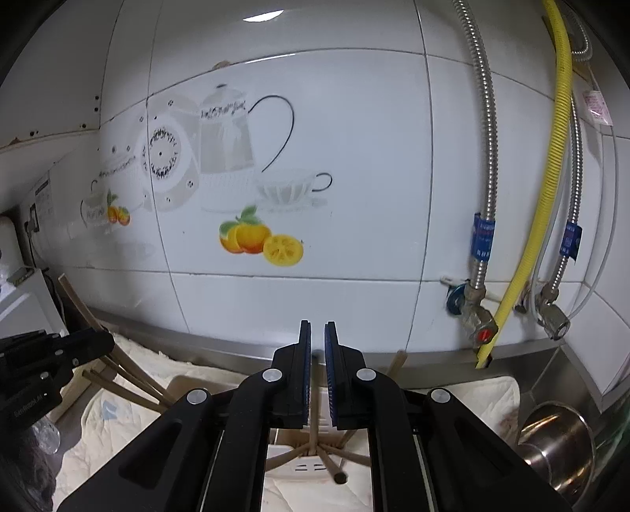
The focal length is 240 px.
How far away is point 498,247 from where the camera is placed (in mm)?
221

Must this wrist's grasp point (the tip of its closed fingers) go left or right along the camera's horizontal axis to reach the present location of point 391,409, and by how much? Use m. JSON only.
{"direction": "right", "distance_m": 0.022}

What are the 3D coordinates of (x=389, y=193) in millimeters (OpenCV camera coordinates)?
(74, -73, 222)

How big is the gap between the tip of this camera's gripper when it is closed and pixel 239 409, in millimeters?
72

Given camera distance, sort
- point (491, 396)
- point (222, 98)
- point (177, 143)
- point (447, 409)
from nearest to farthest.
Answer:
1. point (447, 409)
2. point (222, 98)
3. point (177, 143)
4. point (491, 396)

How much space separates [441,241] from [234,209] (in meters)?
0.228

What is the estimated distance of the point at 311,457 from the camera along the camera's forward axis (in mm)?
182

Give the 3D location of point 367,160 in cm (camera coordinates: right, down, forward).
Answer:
(5.1, -10.3, 21.1)

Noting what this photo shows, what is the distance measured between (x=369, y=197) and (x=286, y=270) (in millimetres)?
121

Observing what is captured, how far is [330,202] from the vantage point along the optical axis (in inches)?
9.26

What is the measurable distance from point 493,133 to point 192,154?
30.5cm

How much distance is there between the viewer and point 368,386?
73mm

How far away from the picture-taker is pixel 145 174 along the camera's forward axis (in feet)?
0.803

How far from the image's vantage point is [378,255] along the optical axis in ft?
0.823

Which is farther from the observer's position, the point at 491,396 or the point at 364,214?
the point at 491,396

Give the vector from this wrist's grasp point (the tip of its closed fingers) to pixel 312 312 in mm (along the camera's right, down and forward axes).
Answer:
(-4, 19, 165)

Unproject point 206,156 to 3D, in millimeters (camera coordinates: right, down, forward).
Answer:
(-119, -123, 229)

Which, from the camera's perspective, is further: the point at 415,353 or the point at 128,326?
the point at 128,326

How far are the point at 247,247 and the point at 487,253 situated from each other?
25.6 cm

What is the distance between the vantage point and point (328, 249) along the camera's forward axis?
25.6cm

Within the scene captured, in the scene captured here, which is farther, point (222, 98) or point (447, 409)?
point (222, 98)

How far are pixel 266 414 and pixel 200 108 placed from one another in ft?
0.938

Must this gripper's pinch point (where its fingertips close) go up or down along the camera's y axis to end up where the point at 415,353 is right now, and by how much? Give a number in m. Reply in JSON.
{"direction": "down", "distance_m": 0.080}

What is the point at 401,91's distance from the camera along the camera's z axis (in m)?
0.176

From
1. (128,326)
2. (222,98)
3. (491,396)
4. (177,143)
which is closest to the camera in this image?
(222,98)

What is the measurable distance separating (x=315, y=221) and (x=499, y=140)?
22.3 cm

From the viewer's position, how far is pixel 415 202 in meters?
0.221
